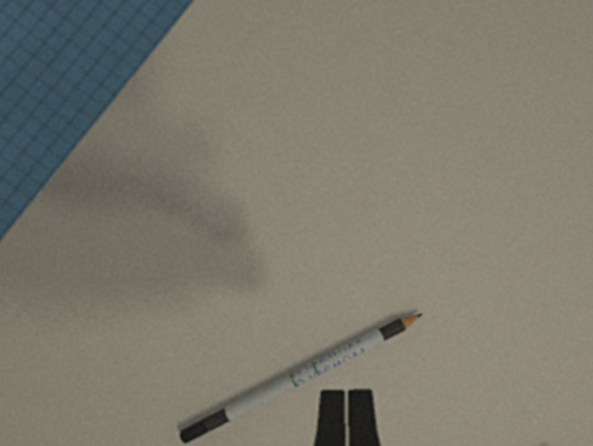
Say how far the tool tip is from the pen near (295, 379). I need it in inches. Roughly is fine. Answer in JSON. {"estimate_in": 4}
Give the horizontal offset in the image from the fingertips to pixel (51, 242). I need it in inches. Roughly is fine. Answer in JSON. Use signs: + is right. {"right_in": -6}
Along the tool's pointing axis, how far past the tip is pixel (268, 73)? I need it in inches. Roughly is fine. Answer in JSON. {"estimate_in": 5}
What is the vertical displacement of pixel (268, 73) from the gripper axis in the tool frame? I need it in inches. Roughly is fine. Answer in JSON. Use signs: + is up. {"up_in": 5}
